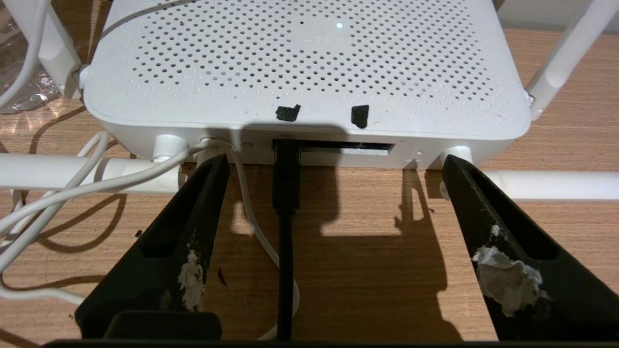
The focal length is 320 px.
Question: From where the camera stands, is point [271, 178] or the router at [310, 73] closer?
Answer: the router at [310, 73]

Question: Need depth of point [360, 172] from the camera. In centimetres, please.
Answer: 16.2 cm

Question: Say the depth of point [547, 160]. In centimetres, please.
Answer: 17.4 cm

